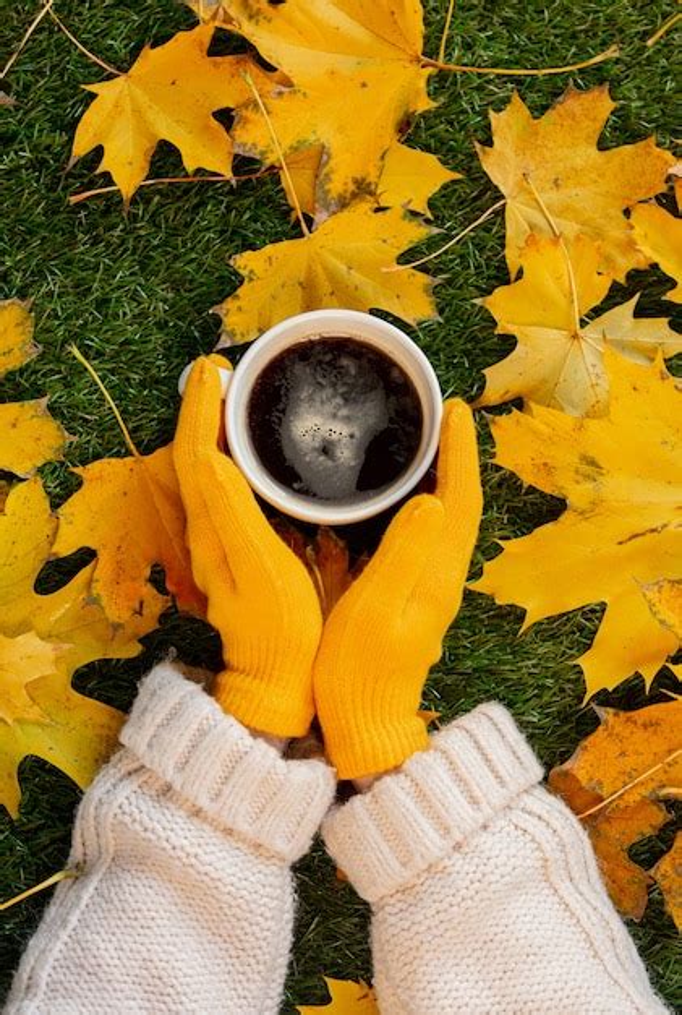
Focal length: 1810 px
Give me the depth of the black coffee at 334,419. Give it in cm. It's about 78.0 cm away.
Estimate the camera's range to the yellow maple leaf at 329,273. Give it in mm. 798 mm.
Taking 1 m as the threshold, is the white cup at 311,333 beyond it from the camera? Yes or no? No
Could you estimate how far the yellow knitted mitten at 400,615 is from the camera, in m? Approximately 0.775 m.
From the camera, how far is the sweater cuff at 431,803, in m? Around 0.765 m.
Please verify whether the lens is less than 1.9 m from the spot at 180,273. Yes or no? Yes
